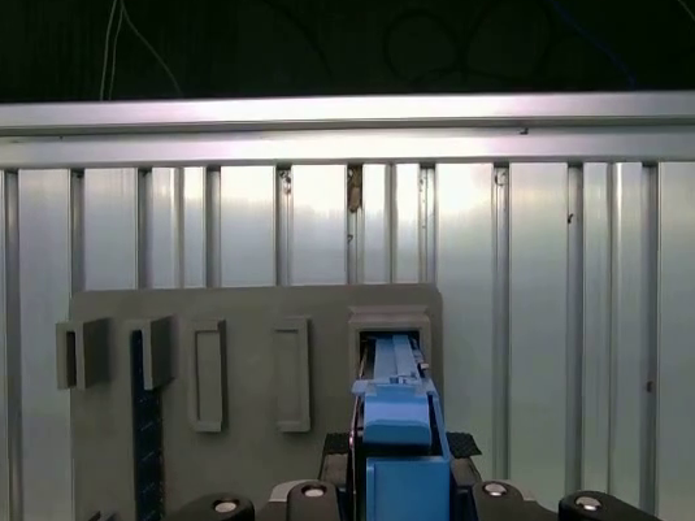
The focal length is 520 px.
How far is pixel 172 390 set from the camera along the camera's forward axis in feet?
0.944

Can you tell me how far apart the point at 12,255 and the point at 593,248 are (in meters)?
0.332

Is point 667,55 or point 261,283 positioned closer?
point 261,283

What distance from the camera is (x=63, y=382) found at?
0.269 metres

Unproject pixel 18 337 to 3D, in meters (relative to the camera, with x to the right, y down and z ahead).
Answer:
(-0.193, 0.045, 0.306)

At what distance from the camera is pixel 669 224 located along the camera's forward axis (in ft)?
0.896

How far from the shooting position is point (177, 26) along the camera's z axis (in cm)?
114.4

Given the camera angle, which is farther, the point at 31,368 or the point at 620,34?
the point at 620,34

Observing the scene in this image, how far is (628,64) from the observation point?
1046 millimetres

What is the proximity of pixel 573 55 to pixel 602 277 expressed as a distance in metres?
0.955

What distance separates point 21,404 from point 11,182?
0.131 metres

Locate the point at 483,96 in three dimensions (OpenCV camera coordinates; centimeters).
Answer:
(7.5, -9.0, 27.9)

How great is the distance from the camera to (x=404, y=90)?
1.091m

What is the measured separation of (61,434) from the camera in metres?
0.303

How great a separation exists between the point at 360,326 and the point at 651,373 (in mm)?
169

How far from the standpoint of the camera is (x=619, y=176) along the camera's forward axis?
0.901ft

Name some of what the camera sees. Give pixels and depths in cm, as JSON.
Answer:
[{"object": "disk", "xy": [399, 457], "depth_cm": 13.1}]

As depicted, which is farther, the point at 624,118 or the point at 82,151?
the point at 82,151
